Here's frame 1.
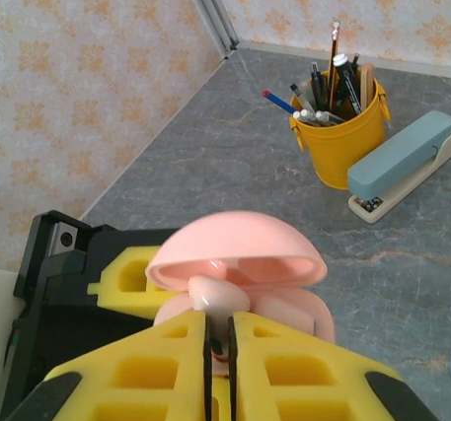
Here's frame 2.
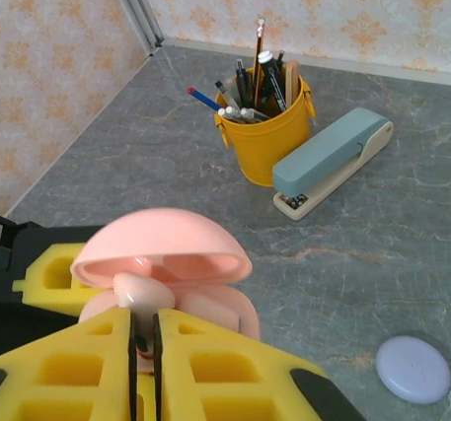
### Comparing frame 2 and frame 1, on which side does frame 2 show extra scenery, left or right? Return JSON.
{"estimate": "right"}

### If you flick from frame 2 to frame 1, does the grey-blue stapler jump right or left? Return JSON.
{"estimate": "right"}

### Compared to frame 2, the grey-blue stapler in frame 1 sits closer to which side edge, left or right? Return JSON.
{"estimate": "right"}

